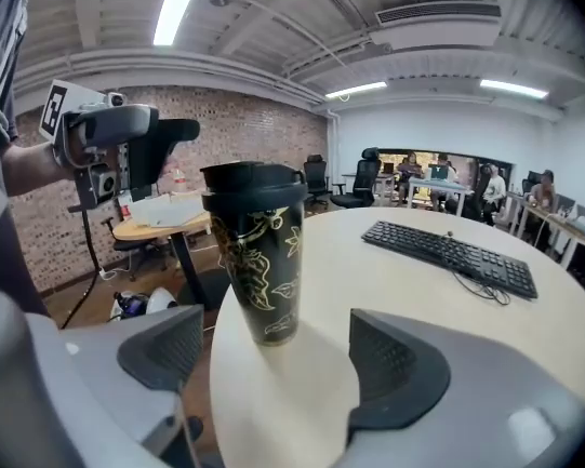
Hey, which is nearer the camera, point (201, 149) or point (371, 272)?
Point (371, 272) is in front.
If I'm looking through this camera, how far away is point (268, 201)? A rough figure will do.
I'd estimate 9 centimeters.
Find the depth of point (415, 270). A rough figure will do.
Maybe 28 centimeters.
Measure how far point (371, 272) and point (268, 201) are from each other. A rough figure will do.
Straight line: 27 centimeters.
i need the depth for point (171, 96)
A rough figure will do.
139 centimeters, roughly.
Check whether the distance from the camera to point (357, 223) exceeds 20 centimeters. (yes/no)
yes
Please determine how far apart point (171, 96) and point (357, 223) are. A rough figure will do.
Looks like 265 centimeters.
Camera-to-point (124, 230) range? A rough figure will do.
Roughly 60 centimeters from the viewpoint.
